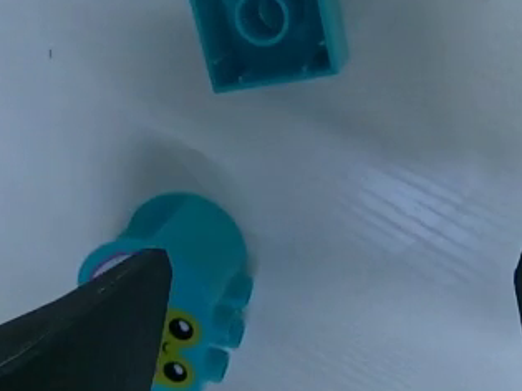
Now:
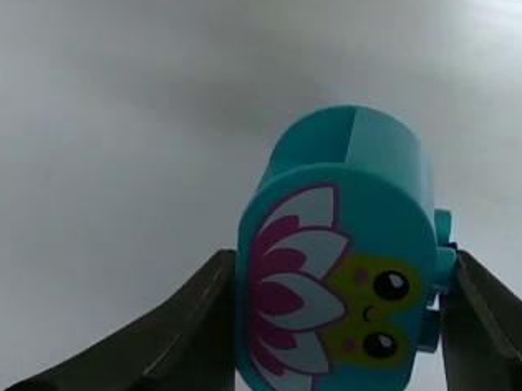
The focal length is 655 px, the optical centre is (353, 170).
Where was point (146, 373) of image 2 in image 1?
on the gripper
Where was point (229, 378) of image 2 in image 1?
on the gripper
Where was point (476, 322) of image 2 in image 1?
on the gripper
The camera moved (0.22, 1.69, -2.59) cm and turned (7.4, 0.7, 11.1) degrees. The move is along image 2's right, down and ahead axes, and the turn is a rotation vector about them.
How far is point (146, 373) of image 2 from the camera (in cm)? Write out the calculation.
In image 1: it moves with the camera, so can't triangulate
Depth ~ 8.0 cm
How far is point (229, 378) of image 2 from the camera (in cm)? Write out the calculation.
In image 1: it moves with the camera, so can't triangulate
Depth ~ 12.1 cm
